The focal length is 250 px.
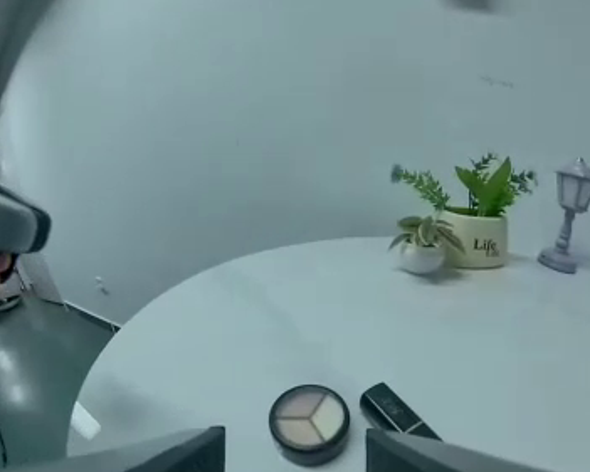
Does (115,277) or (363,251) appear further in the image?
(115,277)

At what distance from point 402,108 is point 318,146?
196 millimetres

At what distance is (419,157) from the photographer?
0.507m

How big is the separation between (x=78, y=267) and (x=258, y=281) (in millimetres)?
1845

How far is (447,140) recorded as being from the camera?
475 millimetres

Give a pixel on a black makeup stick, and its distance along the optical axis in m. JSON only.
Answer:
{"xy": [397, 417], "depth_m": 0.112}

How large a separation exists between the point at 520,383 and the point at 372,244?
0.359 meters

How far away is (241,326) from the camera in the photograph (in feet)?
0.830

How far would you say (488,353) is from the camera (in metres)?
0.177

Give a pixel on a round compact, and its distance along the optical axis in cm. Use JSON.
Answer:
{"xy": [310, 424], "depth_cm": 11.9}

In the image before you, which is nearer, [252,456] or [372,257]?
[252,456]

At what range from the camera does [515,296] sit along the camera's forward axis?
0.871 ft

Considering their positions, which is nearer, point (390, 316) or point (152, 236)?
point (390, 316)

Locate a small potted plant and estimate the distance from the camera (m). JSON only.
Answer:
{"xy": [478, 224], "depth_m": 0.336}

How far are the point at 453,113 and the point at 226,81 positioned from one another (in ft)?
1.778

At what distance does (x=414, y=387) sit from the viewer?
155 millimetres

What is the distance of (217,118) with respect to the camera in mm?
695

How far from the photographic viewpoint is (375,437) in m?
0.070

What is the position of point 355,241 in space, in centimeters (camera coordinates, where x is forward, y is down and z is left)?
(50.7, 0.8, -12.0)

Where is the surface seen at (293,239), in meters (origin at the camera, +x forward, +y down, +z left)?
(0.681, 0.008, 0.004)
